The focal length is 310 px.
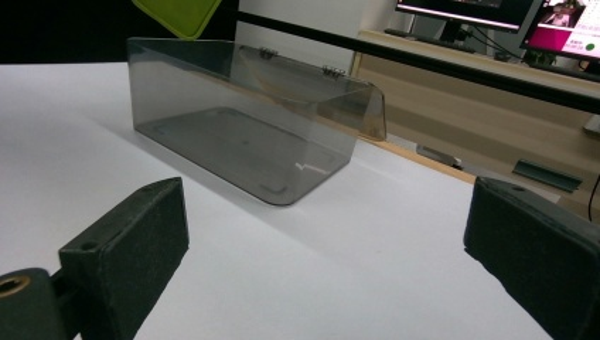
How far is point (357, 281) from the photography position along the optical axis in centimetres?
21.8

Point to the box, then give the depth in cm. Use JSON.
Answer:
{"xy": [248, 135], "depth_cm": 26.3}

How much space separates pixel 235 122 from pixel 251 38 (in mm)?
1610

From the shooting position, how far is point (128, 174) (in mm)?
276

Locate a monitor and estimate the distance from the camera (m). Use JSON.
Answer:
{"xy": [566, 29], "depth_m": 1.290}

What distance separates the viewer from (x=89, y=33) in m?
1.125

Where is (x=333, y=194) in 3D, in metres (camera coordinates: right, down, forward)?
(0.035, 0.025, 0.315)

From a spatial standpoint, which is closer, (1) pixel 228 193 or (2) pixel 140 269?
(2) pixel 140 269

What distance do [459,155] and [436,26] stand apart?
1.116 meters

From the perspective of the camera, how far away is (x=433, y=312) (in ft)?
0.675

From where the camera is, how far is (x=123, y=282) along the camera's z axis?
6.1 cm

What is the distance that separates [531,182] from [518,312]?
1285 millimetres

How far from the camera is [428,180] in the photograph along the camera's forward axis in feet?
1.278

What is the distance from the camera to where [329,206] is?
0.972 feet

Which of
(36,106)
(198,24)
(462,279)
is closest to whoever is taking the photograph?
(462,279)

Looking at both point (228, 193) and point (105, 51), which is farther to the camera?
point (105, 51)

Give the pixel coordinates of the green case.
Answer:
(177, 14)

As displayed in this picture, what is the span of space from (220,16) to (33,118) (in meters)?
1.282

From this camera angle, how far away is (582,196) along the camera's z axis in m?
1.156

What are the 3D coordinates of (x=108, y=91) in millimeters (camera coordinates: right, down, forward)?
(-280, -116, 448)
